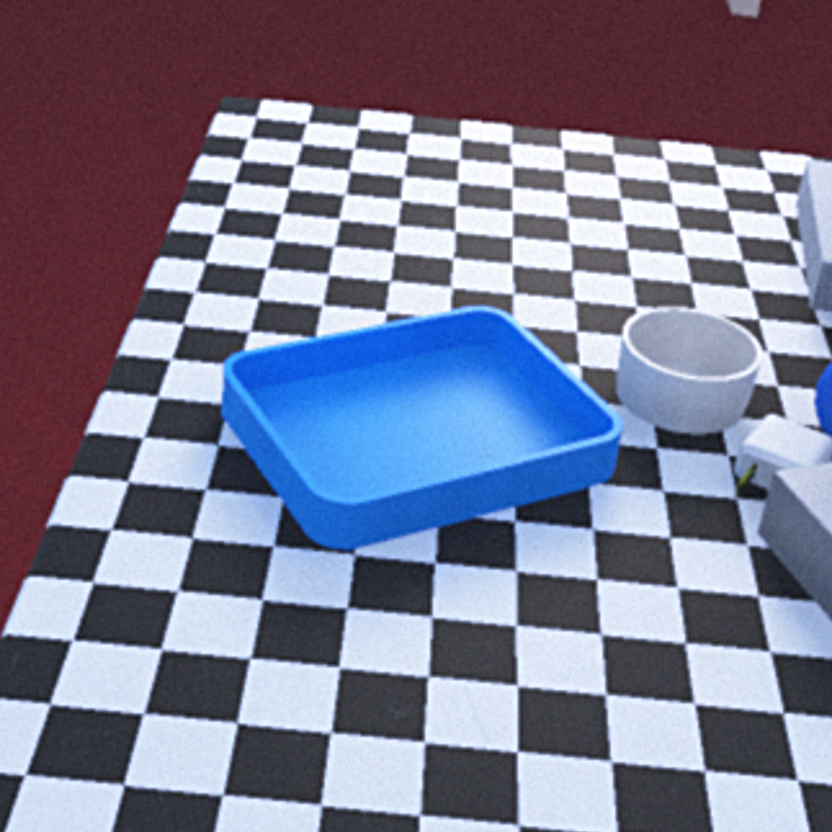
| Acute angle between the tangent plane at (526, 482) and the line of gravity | 0° |
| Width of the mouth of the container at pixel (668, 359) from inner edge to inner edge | 5 centimetres |
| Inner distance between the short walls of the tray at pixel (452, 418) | 12 centimetres |
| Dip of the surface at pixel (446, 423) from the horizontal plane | 0° |
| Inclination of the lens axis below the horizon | 34° |
